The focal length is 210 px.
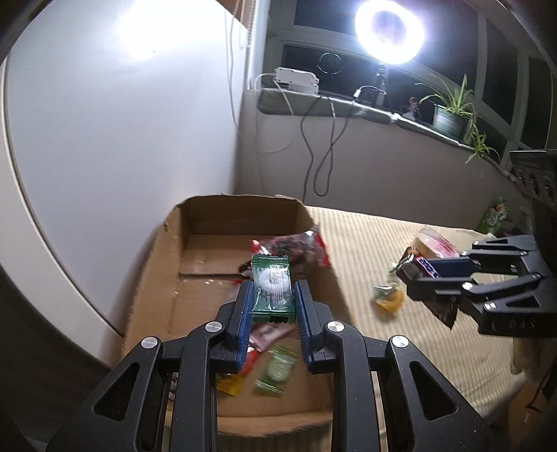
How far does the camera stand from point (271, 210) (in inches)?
11.53

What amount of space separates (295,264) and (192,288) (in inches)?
4.73

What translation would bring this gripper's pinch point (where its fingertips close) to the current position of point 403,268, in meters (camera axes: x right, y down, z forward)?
(0.095, -0.008, 0.005)

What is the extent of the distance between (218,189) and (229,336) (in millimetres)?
462

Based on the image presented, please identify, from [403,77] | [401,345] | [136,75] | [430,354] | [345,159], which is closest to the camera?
[401,345]

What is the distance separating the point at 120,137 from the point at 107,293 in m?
0.144

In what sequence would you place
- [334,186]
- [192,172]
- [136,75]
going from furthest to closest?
[334,186] → [192,172] → [136,75]

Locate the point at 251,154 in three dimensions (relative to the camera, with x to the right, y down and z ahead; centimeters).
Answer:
(-7.3, -24.8, 65.5)

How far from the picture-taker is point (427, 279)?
12.2 cm

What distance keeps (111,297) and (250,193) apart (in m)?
0.618

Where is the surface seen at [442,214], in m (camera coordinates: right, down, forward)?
(0.717, -0.076, 0.703)

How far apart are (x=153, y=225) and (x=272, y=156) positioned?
1.647ft

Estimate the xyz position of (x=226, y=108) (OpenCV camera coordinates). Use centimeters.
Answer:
(-11.1, -28.6, 43.2)

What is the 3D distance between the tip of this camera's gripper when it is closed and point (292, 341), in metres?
0.097

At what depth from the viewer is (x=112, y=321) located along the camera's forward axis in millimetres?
151

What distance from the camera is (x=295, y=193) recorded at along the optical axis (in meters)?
0.726

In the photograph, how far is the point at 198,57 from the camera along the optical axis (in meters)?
0.232

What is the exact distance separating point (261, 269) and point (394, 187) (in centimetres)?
70.7

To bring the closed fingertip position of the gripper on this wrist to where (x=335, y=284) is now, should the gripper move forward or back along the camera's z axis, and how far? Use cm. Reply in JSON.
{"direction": "forward", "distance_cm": 5.2}

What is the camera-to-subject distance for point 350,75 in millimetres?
1264

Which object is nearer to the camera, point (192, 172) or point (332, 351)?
point (332, 351)

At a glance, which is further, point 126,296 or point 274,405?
point 126,296

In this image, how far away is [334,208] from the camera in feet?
2.417

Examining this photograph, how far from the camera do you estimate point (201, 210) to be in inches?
11.13

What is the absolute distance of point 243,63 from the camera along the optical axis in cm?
45.2

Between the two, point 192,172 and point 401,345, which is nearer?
point 401,345

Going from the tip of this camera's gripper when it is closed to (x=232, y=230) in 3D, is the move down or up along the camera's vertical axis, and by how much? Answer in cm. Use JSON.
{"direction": "up", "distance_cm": 3.6}
